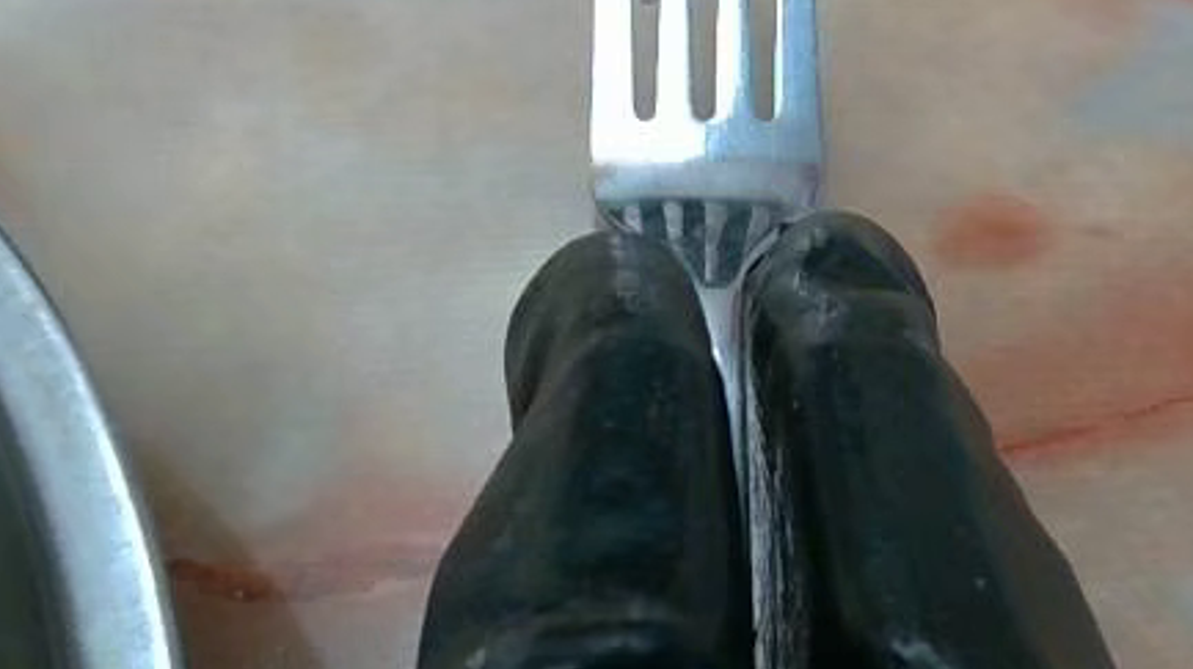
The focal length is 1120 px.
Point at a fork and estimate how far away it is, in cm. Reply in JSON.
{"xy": [717, 185], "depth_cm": 12.3}
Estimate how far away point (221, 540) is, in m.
0.101
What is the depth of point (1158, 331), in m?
0.120
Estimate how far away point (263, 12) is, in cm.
13.8
